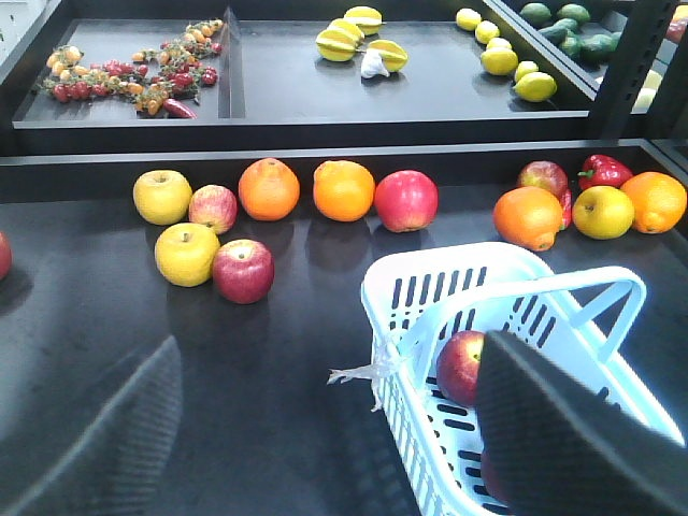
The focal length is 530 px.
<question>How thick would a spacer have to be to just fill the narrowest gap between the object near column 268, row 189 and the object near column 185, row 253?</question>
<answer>approx. 9.4 cm</answer>
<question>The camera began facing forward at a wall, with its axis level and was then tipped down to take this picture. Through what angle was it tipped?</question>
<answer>approx. 43°</answer>
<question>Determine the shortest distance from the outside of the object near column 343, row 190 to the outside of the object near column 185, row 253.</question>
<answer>approx. 16.6 cm</answer>
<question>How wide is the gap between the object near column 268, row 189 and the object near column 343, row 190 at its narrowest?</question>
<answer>approx. 1.9 cm</answer>
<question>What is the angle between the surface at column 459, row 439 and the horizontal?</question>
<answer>approx. 2°</answer>
